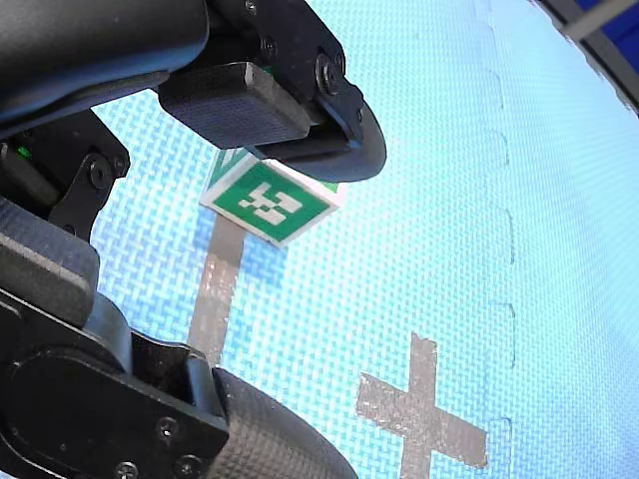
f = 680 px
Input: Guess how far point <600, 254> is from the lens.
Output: about 383 mm
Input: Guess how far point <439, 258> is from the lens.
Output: about 273 mm
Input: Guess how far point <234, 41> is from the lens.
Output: about 101 mm
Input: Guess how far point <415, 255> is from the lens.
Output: about 264 mm
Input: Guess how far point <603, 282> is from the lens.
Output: about 371 mm
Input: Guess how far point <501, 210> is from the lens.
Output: about 323 mm
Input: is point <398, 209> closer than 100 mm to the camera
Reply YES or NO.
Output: NO
